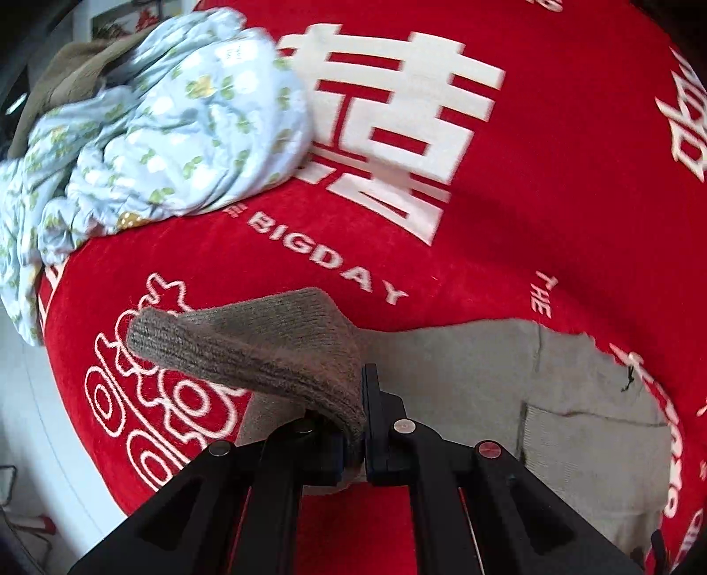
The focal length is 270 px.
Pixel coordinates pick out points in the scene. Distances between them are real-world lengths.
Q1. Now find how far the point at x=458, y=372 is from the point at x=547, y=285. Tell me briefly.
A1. Estimated: 22.9 centimeters.

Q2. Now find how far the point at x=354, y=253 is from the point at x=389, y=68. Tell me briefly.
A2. Estimated: 26.0 centimeters.

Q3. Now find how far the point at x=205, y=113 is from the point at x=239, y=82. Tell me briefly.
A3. Estimated: 5.8 centimeters.

